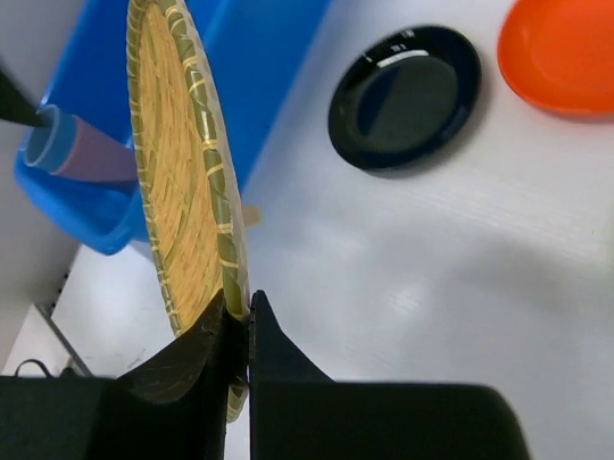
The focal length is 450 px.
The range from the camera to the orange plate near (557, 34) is 351 millimeters.
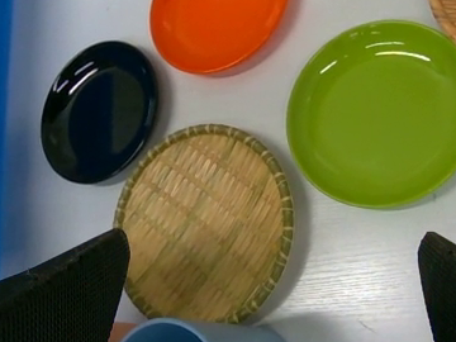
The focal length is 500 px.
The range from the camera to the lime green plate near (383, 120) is 389 millimeters.
